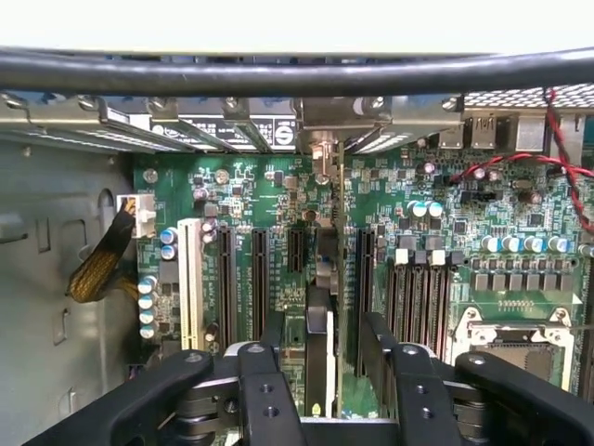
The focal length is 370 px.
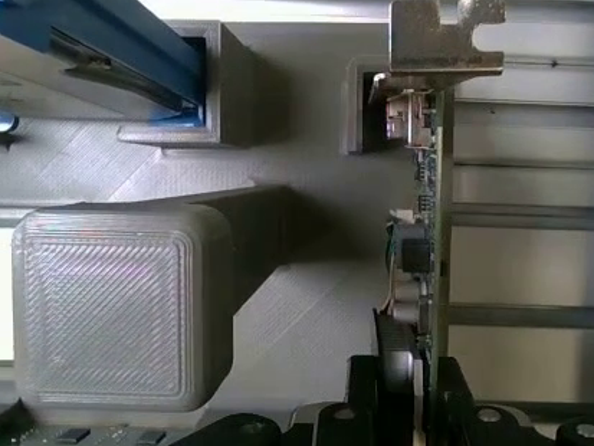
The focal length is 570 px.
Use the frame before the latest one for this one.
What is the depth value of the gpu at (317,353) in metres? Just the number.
0.146
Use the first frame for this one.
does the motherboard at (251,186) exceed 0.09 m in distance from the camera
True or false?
true
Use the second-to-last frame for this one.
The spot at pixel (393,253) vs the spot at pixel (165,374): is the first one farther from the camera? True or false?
true
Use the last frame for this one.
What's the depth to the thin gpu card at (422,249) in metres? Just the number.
0.148
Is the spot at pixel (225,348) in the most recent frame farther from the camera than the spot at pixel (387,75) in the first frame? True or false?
true
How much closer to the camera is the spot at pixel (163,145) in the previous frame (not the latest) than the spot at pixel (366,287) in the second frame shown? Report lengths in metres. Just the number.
0.047
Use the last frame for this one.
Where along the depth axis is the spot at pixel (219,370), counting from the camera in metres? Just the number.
0.089
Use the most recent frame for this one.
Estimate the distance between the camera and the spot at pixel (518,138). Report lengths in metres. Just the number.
0.213
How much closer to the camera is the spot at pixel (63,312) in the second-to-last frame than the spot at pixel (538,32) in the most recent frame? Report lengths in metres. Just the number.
0.043
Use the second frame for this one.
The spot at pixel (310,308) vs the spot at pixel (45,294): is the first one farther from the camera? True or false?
true
